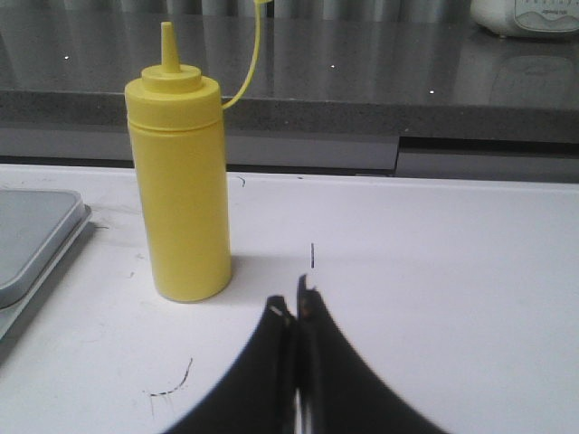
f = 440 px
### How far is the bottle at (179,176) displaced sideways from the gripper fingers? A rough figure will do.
Approximately 0.07 m left.

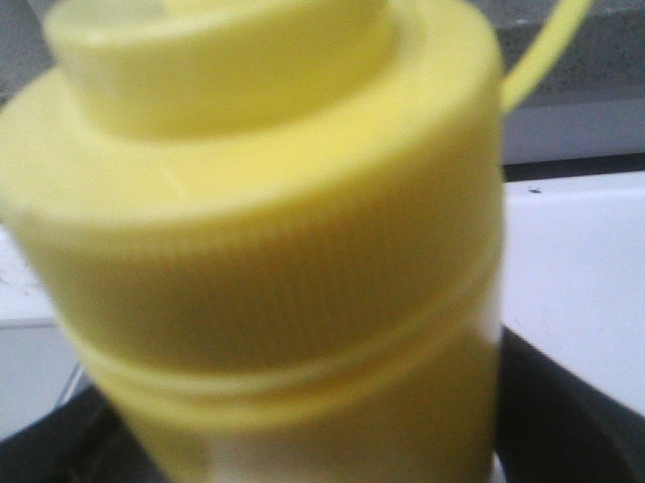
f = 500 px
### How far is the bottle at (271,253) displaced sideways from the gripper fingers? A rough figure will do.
Approximately 0.02 m left.

